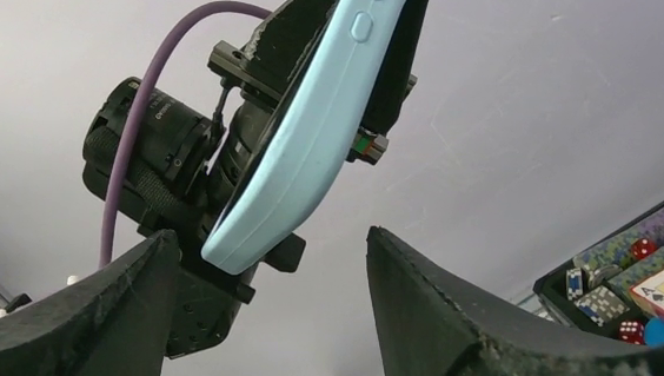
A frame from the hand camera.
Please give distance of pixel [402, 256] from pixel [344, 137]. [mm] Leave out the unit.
33
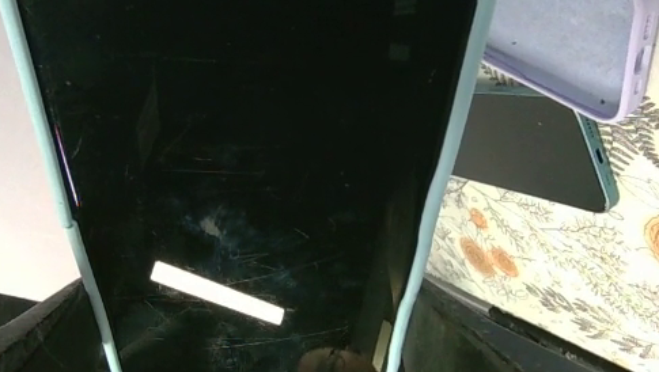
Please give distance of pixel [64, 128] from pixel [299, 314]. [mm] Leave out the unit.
62
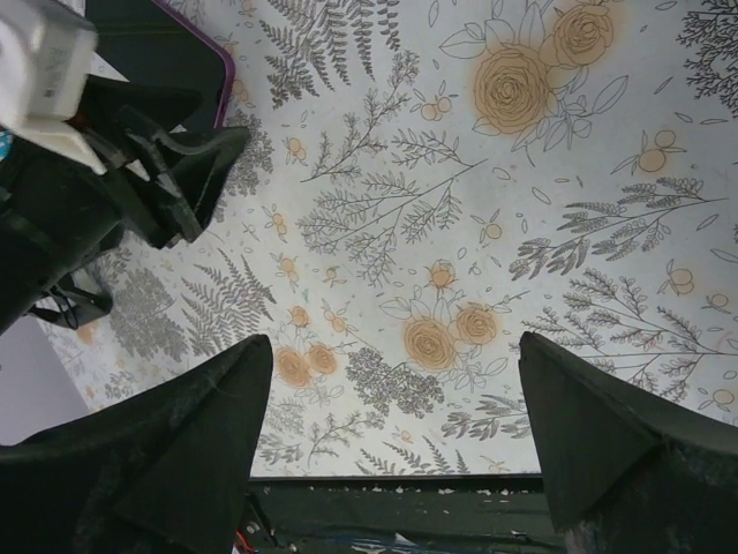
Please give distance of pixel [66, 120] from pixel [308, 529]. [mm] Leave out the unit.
451
